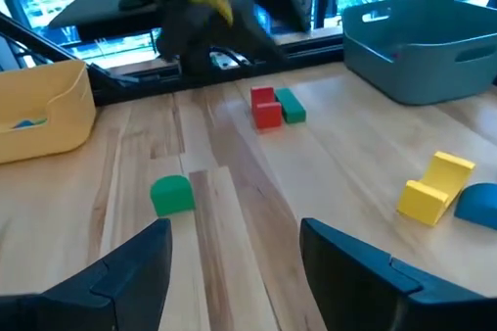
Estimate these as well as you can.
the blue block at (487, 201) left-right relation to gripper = right
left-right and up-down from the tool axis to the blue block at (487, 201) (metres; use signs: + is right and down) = 0.202, 0.047
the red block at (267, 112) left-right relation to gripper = right
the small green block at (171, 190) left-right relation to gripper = left
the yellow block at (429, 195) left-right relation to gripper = right
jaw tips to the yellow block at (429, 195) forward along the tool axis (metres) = 0.127
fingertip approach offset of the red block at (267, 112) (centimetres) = 29.5
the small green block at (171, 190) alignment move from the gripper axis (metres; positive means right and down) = -0.045, 0.057
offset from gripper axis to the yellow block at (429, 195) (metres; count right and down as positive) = 0.158, 0.043
